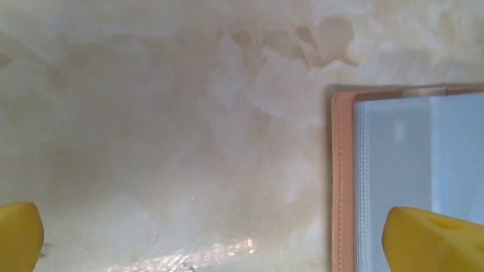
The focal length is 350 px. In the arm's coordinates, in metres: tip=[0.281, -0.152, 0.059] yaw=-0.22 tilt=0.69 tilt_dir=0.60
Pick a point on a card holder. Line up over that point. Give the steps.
Card holder: at (412, 183)
Going straight down, the gripper lands at: (153, 187)
Offset right in the picture ≈ 0.146 m
Offset up in the picture ≈ -0.010 m
Picture right, in the arm's axes = (cos(yaw), sin(yaw)) = (cos(-0.22), sin(-0.22)) = (0.976, -0.218)
Picture up, in the arm's axes = (-sin(yaw), cos(yaw)) = (0.218, 0.976)
Move = offset right · picture right + offset up · picture up = 0.146 · (0.976, -0.218) + (-0.010) · (0.218, 0.976) = (0.140, -0.042) m
Goal = tip + move = (0.281, -0.152) + (0.140, -0.042) = (0.421, -0.194) m
Distance to move = √(0.140² + (-0.042)²) = 0.146 m
Lined up before the move (within 0.02 m)? 0.146 ≥ 0.02, so no
